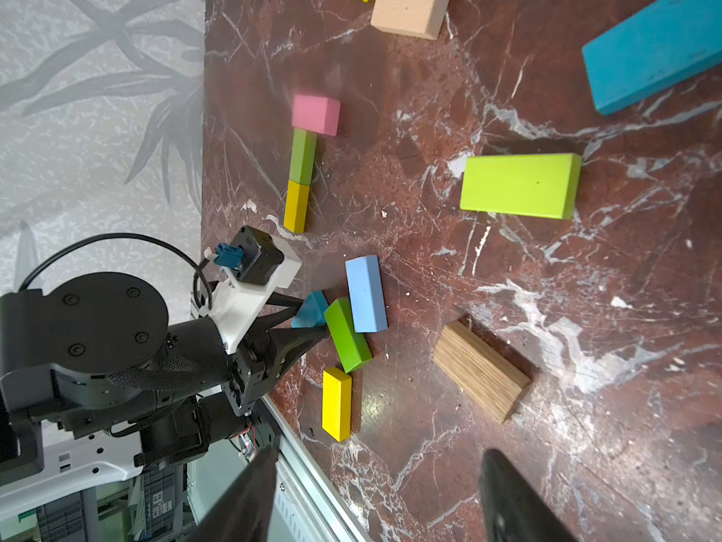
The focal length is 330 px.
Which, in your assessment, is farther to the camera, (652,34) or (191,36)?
(191,36)

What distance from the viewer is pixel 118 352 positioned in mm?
187

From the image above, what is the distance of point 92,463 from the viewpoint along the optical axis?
0.380 metres

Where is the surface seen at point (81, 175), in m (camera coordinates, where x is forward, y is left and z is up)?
(0.575, 0.461, 0.148)

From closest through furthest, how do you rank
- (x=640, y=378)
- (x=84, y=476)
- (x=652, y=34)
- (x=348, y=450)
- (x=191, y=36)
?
(x=652, y=34), (x=640, y=378), (x=348, y=450), (x=84, y=476), (x=191, y=36)

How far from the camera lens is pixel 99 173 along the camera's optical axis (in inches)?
23.18

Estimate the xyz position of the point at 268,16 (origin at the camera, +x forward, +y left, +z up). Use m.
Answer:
(0.402, 0.108, 0.282)

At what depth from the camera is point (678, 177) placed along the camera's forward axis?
0.459 ft

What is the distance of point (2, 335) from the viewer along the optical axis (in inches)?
6.74

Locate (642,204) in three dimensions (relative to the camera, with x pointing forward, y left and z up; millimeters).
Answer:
(150, -133, 29)

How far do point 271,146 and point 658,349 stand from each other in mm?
411

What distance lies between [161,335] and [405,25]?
24.5cm

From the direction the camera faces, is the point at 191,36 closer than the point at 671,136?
No

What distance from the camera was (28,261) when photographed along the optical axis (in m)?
0.573

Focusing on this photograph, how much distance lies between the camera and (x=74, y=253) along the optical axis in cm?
60.4

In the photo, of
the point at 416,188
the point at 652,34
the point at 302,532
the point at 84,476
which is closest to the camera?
the point at 652,34

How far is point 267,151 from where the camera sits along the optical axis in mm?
432

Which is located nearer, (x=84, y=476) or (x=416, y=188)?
(x=416, y=188)

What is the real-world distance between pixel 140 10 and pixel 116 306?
22.73 inches

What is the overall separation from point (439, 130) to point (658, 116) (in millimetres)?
122

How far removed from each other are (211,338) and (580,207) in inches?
10.80

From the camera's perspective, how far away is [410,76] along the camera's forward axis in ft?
0.816

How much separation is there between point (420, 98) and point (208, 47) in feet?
1.573
